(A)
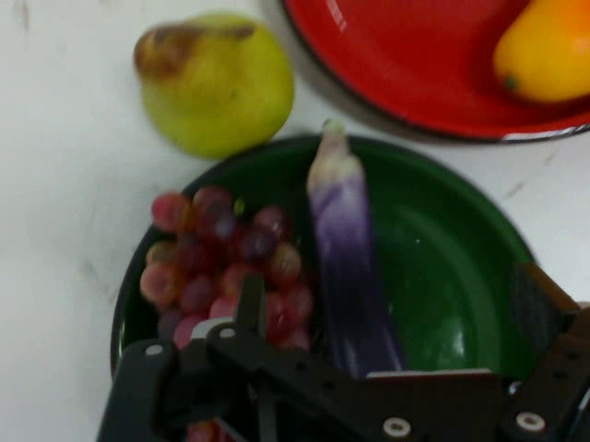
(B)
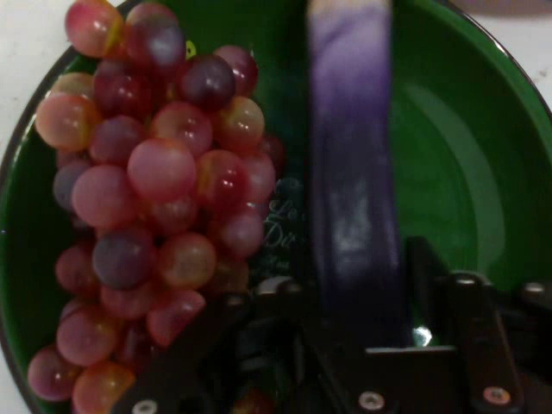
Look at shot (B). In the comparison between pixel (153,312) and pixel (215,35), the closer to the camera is pixel (153,312).
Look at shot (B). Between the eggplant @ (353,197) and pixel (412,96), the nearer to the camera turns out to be the eggplant @ (353,197).
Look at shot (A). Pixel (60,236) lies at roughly 12.9 inches from the camera.
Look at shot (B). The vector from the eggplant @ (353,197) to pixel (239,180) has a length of 1.6 inches.
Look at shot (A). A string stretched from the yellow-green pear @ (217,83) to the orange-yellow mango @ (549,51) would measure 6.1 inches.
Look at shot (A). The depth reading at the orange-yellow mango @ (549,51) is 10.3 inches.
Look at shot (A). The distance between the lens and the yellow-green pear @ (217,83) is 10.4 inches.
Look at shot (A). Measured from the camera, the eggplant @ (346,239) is 10.0 inches away.
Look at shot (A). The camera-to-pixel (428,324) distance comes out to 11.7 inches.
